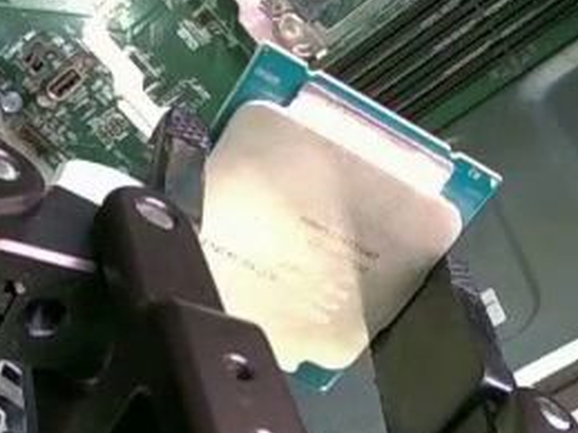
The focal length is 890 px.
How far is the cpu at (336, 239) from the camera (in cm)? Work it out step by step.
Real size ≈ 4.2 cm
Endpoints: (206, 163), (416, 286)
Size in the image = √((416 − 206)² + (286 − 163)²) = 243 px
Depth = focal length × real size ÷ size in the image = 890 × 4.2 ÷ 243 = 15.4 cm
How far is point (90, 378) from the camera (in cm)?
11.2
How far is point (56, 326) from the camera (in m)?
0.11
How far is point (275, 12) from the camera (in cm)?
30.7
